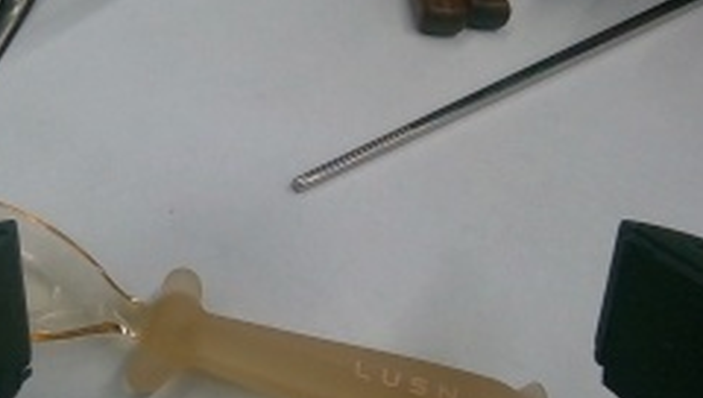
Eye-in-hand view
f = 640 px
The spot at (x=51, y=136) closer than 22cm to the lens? yes
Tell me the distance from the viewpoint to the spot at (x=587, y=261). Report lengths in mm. It's about 177mm away.
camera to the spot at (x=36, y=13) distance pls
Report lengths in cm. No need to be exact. Close to 19cm.
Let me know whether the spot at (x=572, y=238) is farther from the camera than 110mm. yes
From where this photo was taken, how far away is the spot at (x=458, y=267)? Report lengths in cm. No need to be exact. The depth is 17cm.
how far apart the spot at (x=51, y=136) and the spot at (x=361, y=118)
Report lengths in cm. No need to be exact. Around 9cm, point to point.
